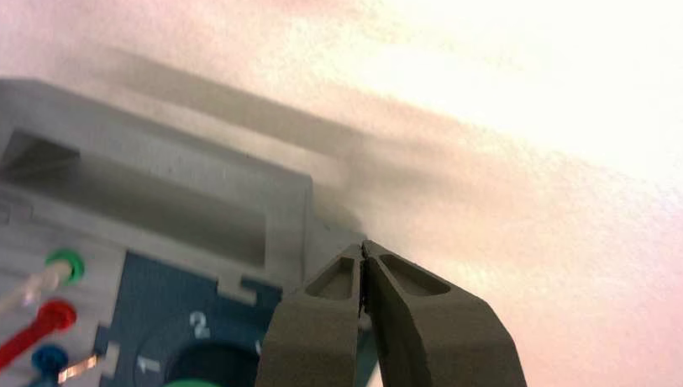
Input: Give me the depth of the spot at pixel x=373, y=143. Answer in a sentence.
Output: The spot at pixel x=373, y=143 appears at a camera distance of 0.207 m.
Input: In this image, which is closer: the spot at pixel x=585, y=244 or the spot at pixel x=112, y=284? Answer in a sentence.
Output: Between the spot at pixel x=112, y=284 and the spot at pixel x=585, y=244, the nearer to the camera turns out to be the spot at pixel x=112, y=284.
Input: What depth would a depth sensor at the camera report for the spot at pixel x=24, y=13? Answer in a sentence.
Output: The spot at pixel x=24, y=13 sits 0.192 m from the camera.
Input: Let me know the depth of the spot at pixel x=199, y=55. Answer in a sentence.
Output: The spot at pixel x=199, y=55 sits 0.196 m from the camera.
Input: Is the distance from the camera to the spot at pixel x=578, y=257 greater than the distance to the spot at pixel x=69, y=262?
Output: Yes
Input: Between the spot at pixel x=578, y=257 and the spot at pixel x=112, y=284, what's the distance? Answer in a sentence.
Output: The direct distance between the spot at pixel x=578, y=257 and the spot at pixel x=112, y=284 works out to 0.253 m.
